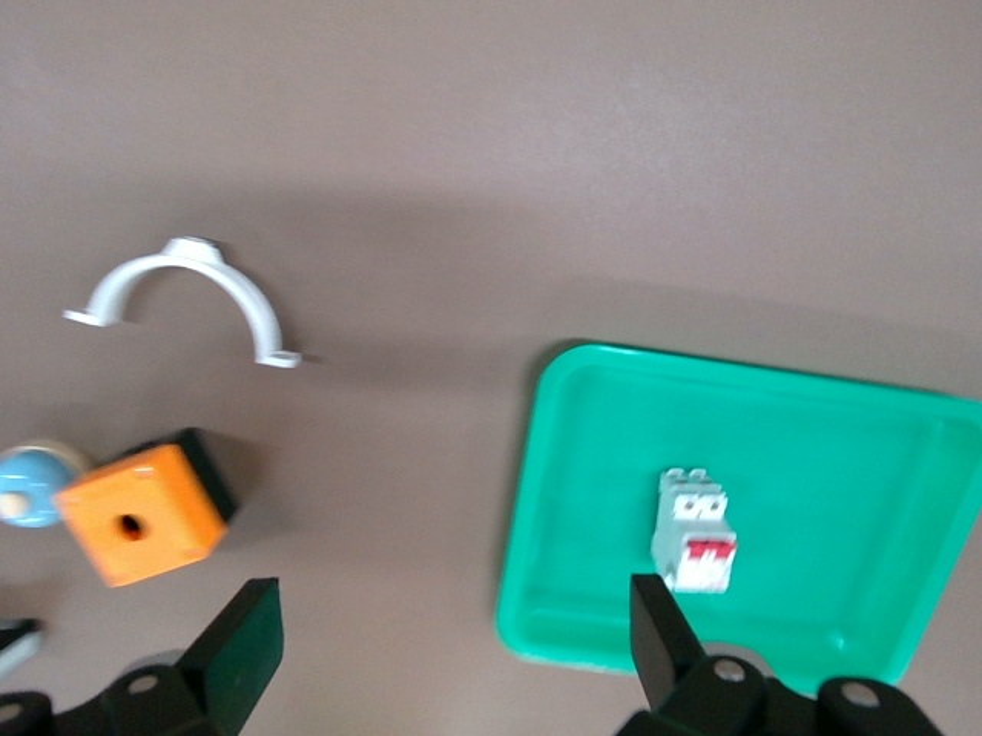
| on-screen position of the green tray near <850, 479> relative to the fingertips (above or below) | above |
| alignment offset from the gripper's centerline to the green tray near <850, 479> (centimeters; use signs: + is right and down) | +28, +6 |
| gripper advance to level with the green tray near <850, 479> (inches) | 11 |
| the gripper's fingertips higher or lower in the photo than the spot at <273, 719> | higher |
